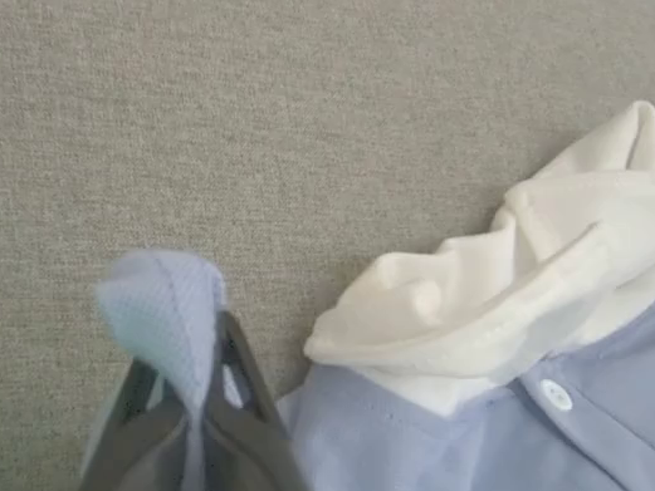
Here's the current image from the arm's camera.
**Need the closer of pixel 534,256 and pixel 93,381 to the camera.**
Pixel 93,381.

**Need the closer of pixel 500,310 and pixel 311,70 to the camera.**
Pixel 500,310.

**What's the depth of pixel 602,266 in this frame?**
8.8 inches.

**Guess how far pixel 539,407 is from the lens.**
8.2 inches.

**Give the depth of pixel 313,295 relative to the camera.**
7.8 inches.

